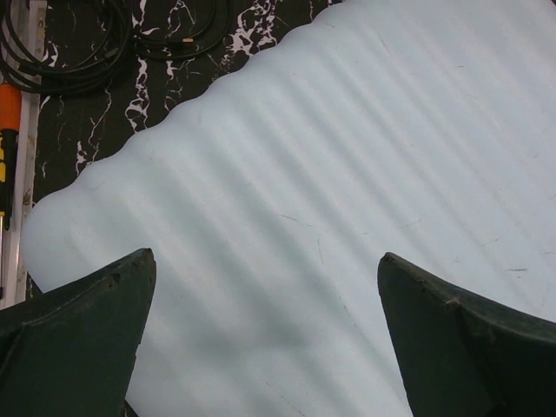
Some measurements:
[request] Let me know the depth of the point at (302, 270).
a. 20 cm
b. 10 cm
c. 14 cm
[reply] a.
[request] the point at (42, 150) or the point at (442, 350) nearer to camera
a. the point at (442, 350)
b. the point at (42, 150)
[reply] a.
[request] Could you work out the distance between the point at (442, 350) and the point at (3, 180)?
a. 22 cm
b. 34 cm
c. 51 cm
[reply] c.
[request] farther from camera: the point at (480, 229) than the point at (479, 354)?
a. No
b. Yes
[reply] b.
